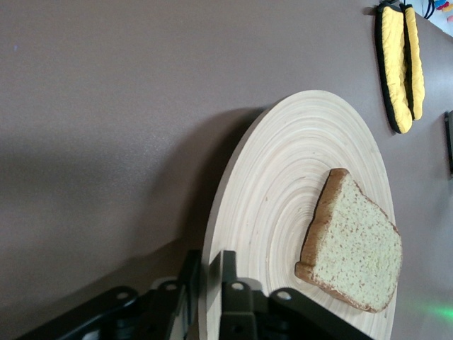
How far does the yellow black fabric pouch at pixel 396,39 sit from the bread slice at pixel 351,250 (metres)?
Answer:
~0.45 m
